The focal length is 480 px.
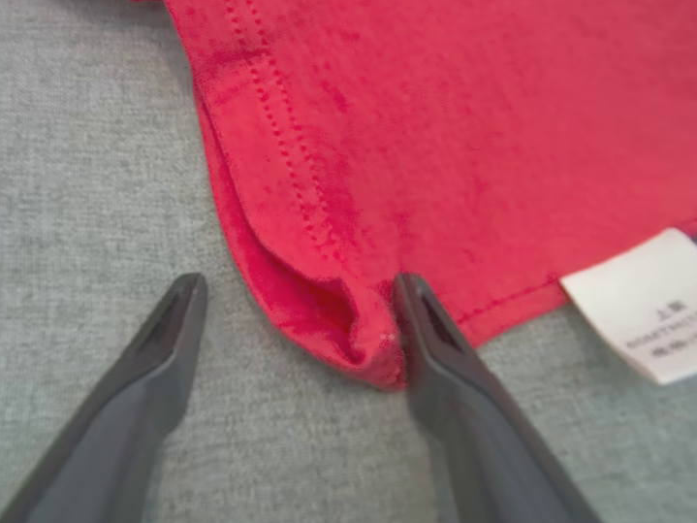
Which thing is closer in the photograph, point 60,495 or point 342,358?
point 60,495

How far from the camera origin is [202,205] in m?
0.096

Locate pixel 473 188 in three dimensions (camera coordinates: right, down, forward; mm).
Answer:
(28, -16, 111)

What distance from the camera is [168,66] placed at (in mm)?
111

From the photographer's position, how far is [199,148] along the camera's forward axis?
102mm

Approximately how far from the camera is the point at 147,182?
0.095m

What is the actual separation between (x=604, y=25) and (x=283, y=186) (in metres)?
0.094

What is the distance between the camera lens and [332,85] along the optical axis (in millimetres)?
107

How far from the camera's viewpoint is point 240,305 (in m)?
0.089

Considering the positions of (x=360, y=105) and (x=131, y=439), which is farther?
(x=360, y=105)

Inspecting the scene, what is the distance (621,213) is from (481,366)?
6.3 cm

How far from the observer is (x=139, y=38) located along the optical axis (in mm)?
113

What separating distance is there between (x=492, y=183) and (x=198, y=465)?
8.5cm

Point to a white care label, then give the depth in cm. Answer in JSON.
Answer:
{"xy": [682, 316], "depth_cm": 9.2}

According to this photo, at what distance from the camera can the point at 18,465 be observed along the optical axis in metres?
0.068

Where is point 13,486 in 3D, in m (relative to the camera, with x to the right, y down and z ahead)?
(-0.052, 0.035, 0.067)

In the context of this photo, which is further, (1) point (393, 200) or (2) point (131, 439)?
(1) point (393, 200)

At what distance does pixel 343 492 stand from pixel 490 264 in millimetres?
57
